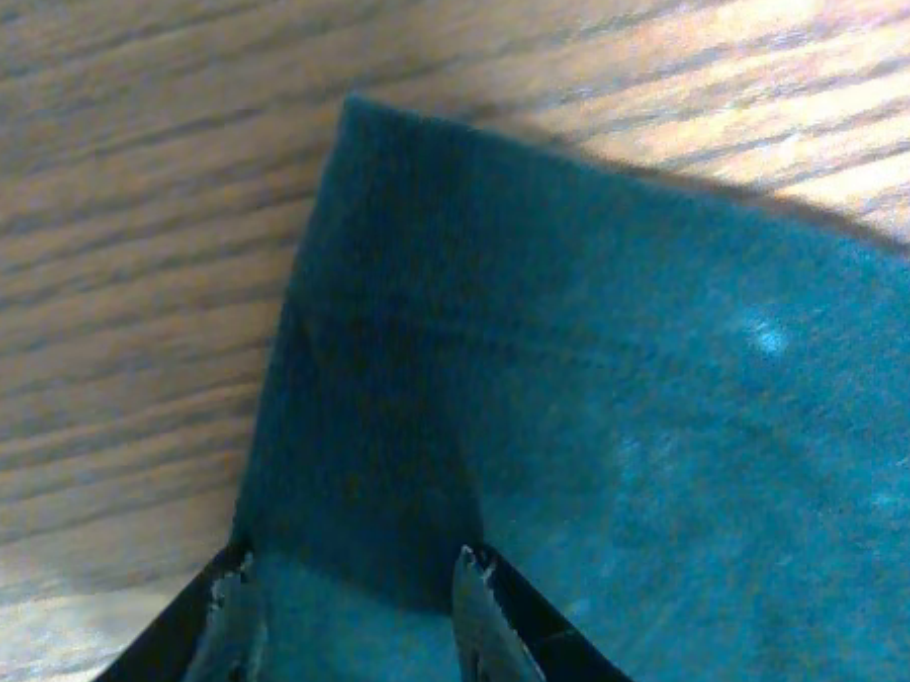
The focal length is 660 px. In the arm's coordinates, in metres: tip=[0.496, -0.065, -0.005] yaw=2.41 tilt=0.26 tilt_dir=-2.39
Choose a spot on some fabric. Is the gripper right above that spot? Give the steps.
Fabric: at (617, 377)
Spot straight below the gripper: (352, 572)
Offset right in the picture: about 0.036 m
Offset up in the picture: about 0.030 m
Picture right, in the arm's axes = (cos(yaw), sin(yaw)) = (cos(2.41), sin(2.41)) = (-0.744, 0.668)
Picture up, in the arm's axes = (-sin(yaw), cos(yaw)) = (-0.668, -0.744)
Move = offset right * picture right + offset up * picture up = 0.036 * (-0.744, 0.668) + 0.030 * (-0.668, -0.744) = (-0.047, 0.002) m
Goal = tip + move = (0.496, -0.065) + (-0.047, 0.002) = (0.449, -0.063) m
Length of the move = sqrt((-0.047)^2 + 0.002^2) = 0.047 m
Lined up (within 0.02 m)? 0.047 >= 0.02, so no
